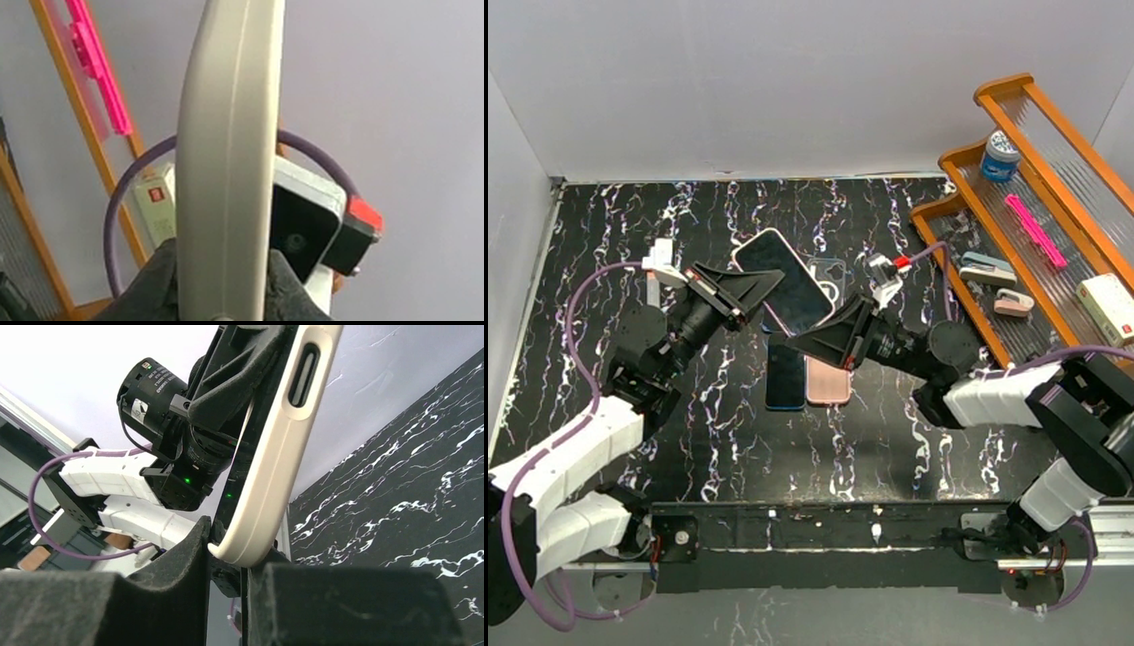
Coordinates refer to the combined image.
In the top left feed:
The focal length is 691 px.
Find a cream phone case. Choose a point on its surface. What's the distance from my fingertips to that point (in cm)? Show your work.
Where the fingertips would meet: pixel (221, 262), depth: about 14.9 cm
Cream phone case: pixel (231, 142), depth: about 9.9 cm
Forward = object depth - fingertip depth = 9.9 - 14.9 = -5.0 cm
Right of the fingertips: about 0.2 cm
Down from the fingertips: about -2.3 cm
Total distance = sqrt(forward^2 + right^2 + down^2) = sqrt((-5.0)^2 + 0.2^2 + (-2.3)^2) = 5.5 cm
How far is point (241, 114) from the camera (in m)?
0.099
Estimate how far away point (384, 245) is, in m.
0.769
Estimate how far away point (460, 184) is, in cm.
75.5
